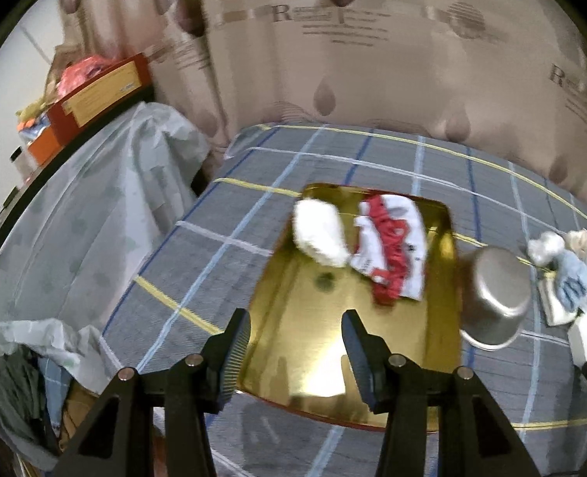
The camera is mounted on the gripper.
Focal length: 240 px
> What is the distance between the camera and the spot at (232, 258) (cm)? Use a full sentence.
The camera is separated from the spot at (232, 258) by 28.1 centimetres.
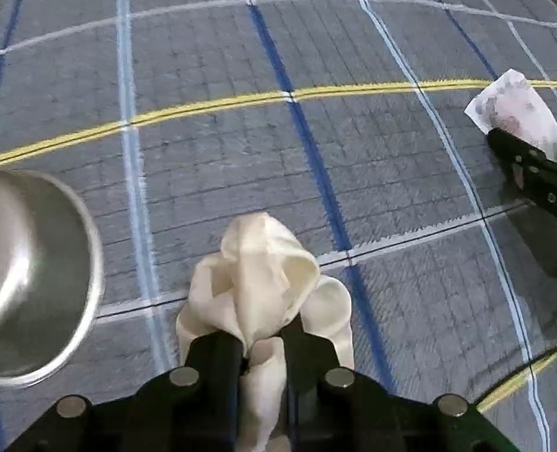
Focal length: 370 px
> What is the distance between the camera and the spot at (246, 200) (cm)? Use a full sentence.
The camera is separated from the spot at (246, 200) by 19.4 centimetres.
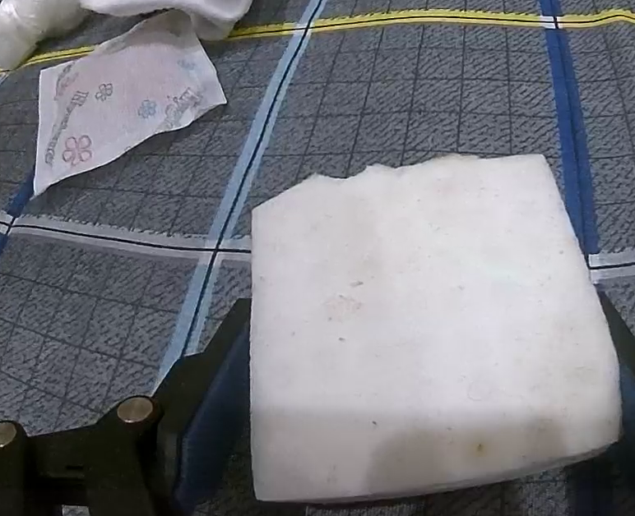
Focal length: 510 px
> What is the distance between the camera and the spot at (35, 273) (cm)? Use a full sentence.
The camera is separated from the spot at (35, 273) by 16.2 centimetres.
